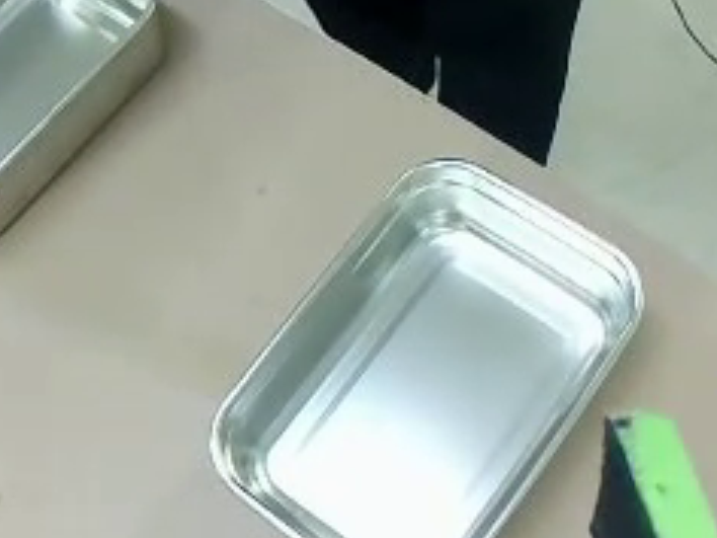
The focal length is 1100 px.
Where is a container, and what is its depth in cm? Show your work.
Location: (417, 390)
Edge pixels: (313, 288), (544, 461)
Span in the image = sqrt((544 - 313)**2 + (461 - 288)**2) = 289 px
Actual span ~ 13.0 cm
Depth = focal length * actual span / span in the image = 1100 * 13.0 / 289 = 49.5 cm
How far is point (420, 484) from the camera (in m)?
0.485
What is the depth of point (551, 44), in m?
1.085
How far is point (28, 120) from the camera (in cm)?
61.4
